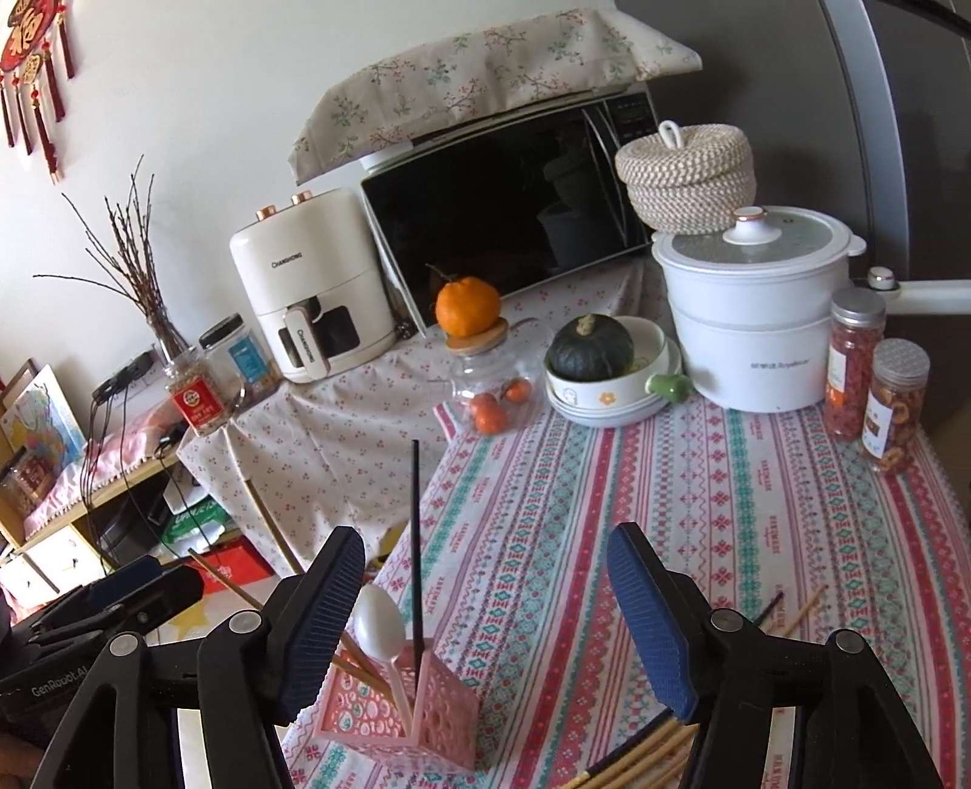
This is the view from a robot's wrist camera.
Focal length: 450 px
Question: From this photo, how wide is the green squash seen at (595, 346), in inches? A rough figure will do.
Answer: about 4 in

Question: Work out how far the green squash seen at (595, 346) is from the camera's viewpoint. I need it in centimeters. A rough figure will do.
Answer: about 50 cm

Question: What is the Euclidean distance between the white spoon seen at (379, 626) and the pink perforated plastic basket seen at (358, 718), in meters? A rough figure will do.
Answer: about 0.09 m

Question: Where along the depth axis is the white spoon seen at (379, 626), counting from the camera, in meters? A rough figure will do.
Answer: about 0.25 m

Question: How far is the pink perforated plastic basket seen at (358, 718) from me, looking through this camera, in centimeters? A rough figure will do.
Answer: about 25 cm

